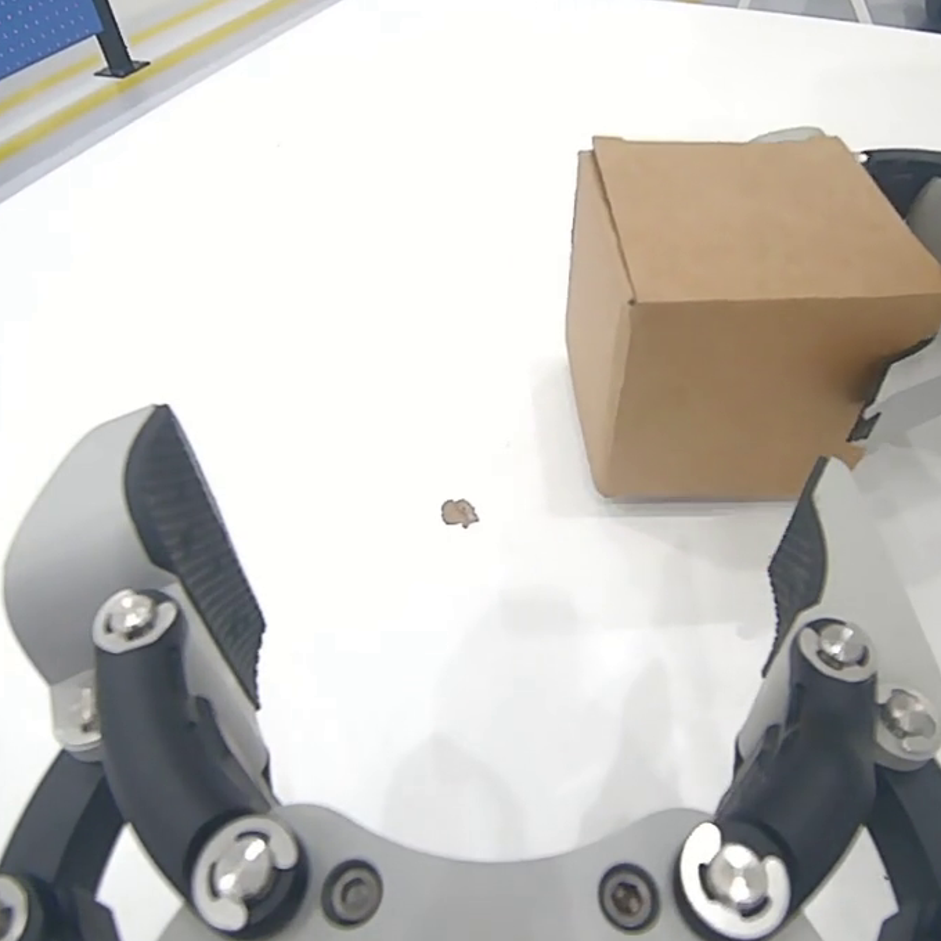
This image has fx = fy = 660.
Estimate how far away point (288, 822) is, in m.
0.063
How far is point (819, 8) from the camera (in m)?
2.402
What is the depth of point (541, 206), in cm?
36.2
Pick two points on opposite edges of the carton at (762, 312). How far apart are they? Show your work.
Actual size ≈ 11.1 cm
Edges: (762, 139), (762, 500)
Size in the image = 500 − 139 = 361 px
